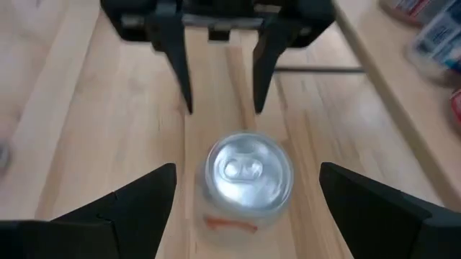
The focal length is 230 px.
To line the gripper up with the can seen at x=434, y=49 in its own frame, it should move 13.9 centimetres right and 5.2 centimetres up.
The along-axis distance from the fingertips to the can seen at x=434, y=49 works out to 8.4 centimetres.
